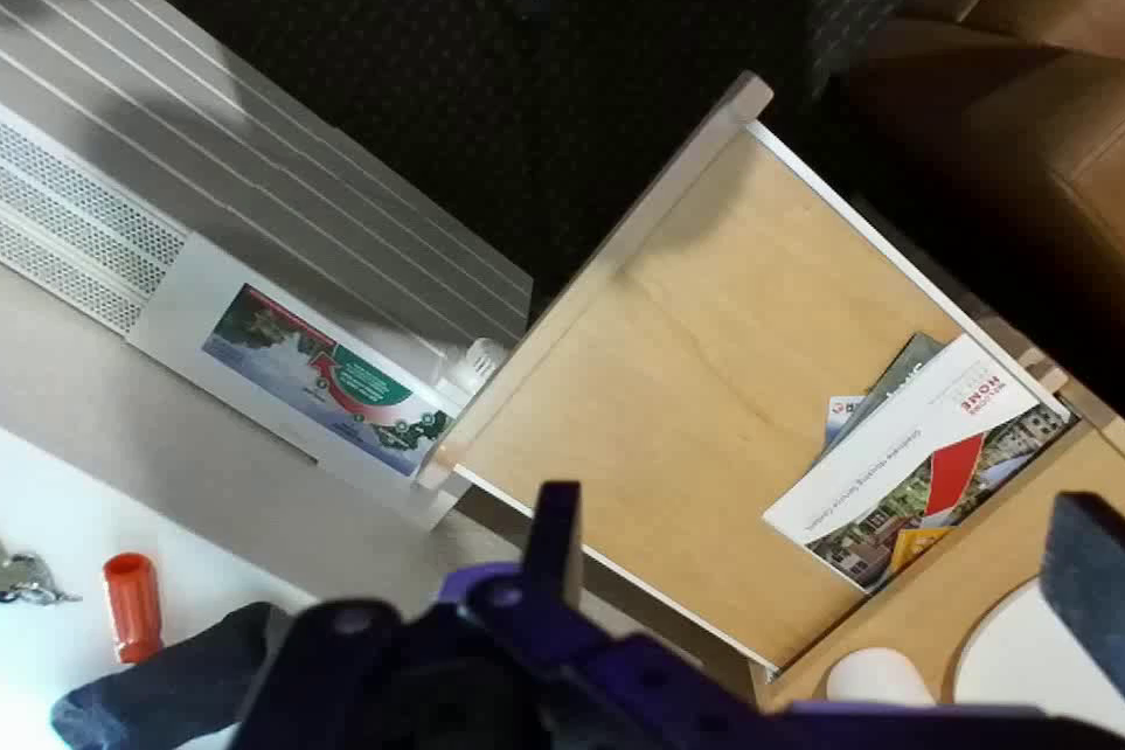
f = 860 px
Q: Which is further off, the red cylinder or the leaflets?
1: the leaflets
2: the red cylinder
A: 1
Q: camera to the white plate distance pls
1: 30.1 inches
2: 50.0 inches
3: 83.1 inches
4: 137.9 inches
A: 1
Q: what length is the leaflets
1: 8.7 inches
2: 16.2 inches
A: 1
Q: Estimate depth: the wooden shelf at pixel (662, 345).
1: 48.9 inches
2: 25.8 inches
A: 2
